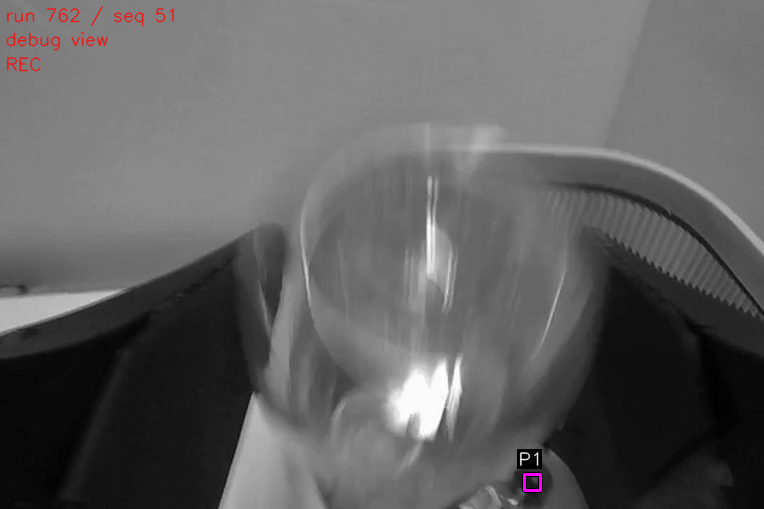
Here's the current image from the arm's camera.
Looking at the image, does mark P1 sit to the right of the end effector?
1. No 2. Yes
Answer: 2.
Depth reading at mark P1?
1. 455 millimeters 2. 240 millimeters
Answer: 1.
